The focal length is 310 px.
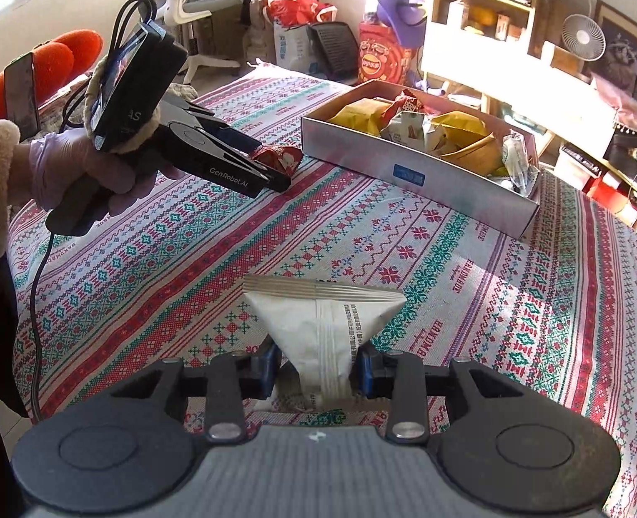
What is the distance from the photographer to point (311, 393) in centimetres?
10.6

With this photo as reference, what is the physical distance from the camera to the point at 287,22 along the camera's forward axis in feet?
4.01

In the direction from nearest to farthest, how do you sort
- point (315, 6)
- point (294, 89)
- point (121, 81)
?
point (121, 81) → point (294, 89) → point (315, 6)

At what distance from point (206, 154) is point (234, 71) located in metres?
1.74

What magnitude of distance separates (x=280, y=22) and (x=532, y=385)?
1.71 metres

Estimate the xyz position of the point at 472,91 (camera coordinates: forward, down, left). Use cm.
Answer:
(101.5, -68.5, -62.2)

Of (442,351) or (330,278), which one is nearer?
(442,351)

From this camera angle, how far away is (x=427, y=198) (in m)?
0.29

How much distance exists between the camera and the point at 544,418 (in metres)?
0.05

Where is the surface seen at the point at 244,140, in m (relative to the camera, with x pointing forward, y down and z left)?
(0.297, -0.122, 0.075)

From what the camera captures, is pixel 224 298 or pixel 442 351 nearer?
pixel 442 351

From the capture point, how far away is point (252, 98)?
1.514 ft

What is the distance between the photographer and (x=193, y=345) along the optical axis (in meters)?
0.19

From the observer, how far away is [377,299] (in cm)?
12.4

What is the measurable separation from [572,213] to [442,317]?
0.883 feet

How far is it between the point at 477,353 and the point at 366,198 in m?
0.17

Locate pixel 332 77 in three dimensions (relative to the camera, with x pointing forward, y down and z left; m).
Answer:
(1.321, -0.879, -0.067)

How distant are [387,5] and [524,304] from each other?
1.26m

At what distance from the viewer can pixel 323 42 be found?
121.8 cm

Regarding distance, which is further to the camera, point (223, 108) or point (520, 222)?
point (223, 108)

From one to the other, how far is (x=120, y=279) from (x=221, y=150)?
0.451 ft

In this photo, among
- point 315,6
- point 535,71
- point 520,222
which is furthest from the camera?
point 315,6

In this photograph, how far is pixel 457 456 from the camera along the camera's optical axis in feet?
0.15
